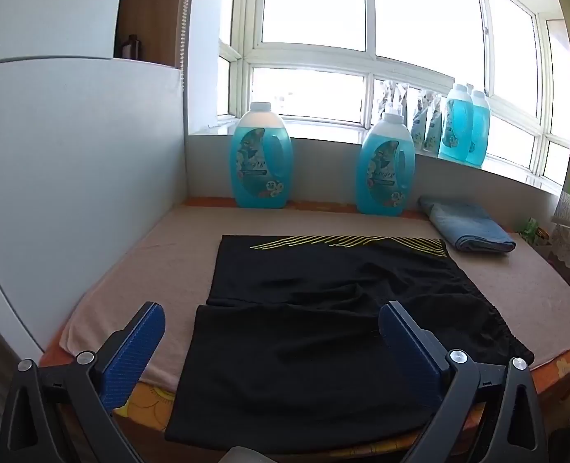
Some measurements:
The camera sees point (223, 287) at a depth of 377 mm.
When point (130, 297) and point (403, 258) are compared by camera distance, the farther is point (403, 258).
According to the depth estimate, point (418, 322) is 309 mm from the camera.
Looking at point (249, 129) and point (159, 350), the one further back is point (249, 129).
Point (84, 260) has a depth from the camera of 321 mm.
